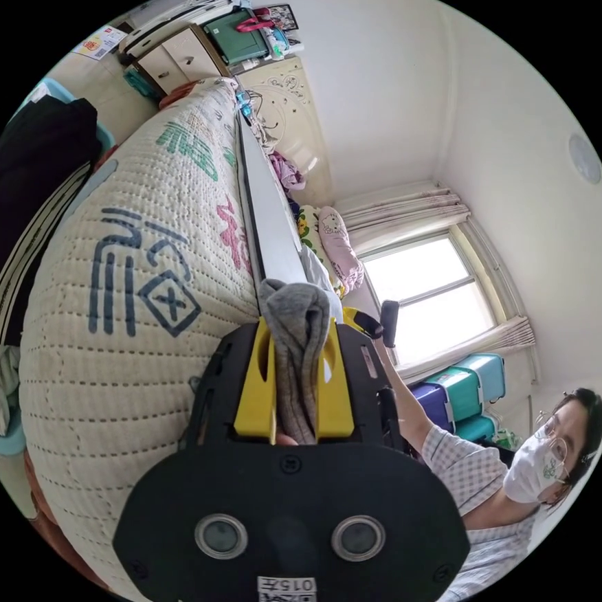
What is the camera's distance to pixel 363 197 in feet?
8.998

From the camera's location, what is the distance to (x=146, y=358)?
0.073m

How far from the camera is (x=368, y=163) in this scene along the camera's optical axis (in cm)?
225.1

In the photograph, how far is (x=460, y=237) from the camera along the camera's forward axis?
230.7 cm

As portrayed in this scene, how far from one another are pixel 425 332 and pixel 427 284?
68.2cm

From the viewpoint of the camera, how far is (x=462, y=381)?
3.964 feet

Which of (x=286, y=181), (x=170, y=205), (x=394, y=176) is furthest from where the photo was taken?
(x=394, y=176)

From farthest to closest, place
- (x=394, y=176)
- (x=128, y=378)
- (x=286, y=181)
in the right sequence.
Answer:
(x=394, y=176)
(x=286, y=181)
(x=128, y=378)

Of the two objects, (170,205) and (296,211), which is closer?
(170,205)

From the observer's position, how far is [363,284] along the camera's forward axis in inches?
93.26

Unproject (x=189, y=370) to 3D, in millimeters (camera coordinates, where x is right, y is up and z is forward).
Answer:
(-63, -39, 94)

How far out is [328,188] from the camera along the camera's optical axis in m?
2.525

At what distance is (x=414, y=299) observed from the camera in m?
2.341

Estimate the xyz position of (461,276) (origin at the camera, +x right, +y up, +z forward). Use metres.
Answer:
(2.350, 0.390, 2.251)

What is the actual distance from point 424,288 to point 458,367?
1.212m

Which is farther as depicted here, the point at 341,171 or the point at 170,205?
the point at 341,171

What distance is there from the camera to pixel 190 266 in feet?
0.405

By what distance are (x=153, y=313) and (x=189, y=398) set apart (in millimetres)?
50

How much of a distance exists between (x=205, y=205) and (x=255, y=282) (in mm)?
109

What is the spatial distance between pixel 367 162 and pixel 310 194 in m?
0.950

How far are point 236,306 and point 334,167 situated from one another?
283.0 cm

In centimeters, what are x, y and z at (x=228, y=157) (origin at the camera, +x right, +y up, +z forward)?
(-15.5, 31.8, 33.9)
